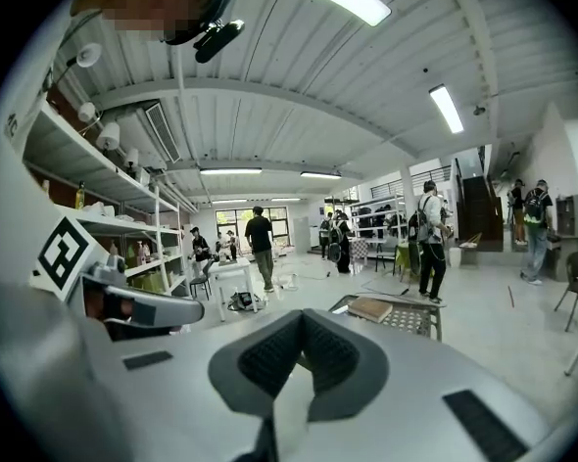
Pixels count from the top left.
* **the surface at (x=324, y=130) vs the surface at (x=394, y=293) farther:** the surface at (x=324, y=130)
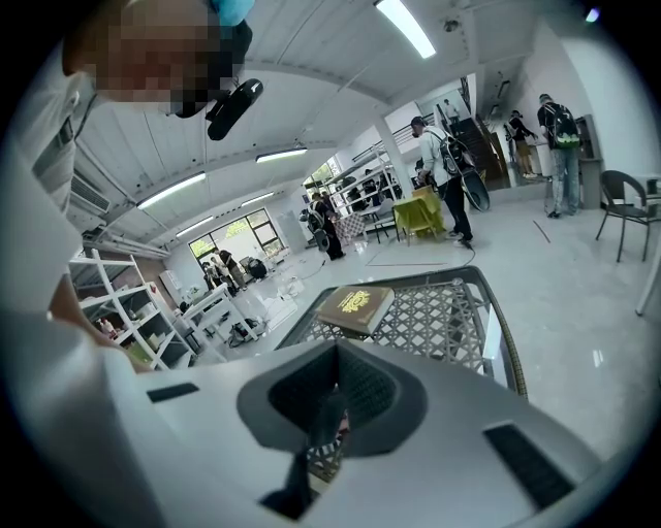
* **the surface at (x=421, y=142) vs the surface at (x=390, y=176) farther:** the surface at (x=390, y=176)
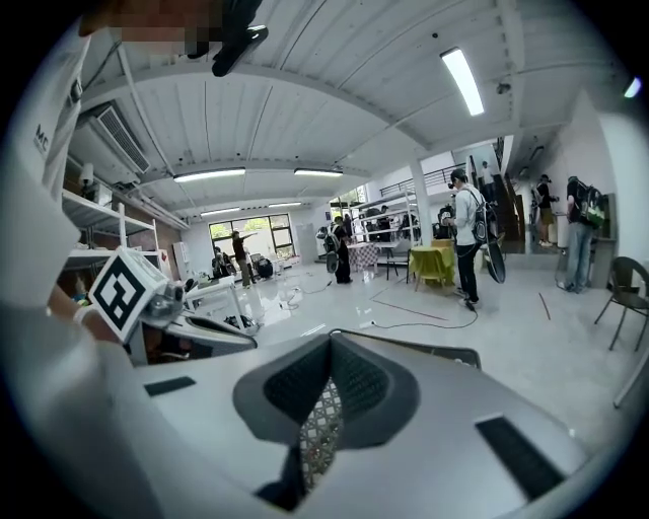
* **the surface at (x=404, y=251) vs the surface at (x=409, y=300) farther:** the surface at (x=404, y=251)
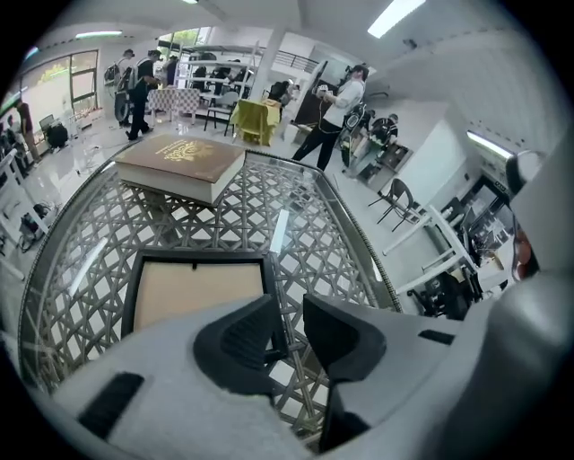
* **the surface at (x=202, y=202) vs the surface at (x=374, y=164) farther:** the surface at (x=374, y=164)
